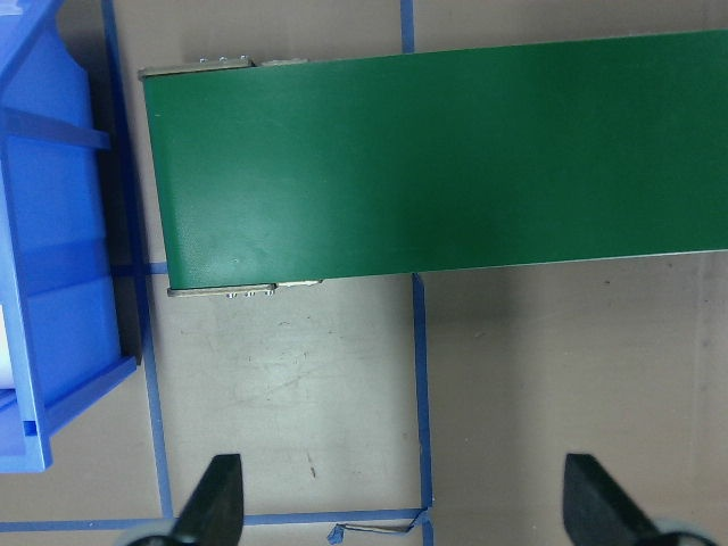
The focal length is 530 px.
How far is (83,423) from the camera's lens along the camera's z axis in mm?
478

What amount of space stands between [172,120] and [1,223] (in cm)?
12.6

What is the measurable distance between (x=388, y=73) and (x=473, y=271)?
0.586ft

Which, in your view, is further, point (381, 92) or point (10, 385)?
point (10, 385)

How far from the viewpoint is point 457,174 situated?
1.222ft

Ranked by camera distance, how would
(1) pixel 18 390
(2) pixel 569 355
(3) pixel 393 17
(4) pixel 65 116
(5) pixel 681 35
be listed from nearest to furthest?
(1) pixel 18 390 → (5) pixel 681 35 → (4) pixel 65 116 → (3) pixel 393 17 → (2) pixel 569 355

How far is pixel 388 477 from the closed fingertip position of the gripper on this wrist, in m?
0.343

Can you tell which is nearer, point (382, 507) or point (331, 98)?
point (331, 98)

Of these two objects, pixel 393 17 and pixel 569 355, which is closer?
pixel 393 17

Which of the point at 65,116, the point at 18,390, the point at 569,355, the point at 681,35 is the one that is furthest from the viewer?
the point at 569,355

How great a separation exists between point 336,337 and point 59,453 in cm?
27.8

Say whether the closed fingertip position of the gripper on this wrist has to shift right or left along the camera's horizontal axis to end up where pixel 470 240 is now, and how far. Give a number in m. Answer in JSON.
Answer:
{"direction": "right", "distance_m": 0.062}

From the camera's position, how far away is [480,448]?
474 millimetres

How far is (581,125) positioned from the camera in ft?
1.201

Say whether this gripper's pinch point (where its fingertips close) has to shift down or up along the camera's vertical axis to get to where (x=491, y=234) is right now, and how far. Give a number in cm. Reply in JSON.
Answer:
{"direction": "up", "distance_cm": 8.6}

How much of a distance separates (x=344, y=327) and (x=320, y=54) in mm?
227

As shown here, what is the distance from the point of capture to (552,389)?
464 mm

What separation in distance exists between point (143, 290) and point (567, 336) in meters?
0.369

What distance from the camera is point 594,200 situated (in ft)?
1.224

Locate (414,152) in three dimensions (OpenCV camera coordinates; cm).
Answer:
(3.3, -8.6, 37.1)

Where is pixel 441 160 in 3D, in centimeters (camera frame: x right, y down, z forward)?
(5.3, -8.0, 37.1)

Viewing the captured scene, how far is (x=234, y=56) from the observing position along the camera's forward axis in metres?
0.428

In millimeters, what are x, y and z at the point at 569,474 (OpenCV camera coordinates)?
(54, 54, 141)

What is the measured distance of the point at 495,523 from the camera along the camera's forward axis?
484 millimetres

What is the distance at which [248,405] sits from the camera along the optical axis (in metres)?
0.472

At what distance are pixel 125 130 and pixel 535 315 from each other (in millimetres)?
379

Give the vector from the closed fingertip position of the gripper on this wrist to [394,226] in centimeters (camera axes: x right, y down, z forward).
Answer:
(0.7, -9.2, 21.8)
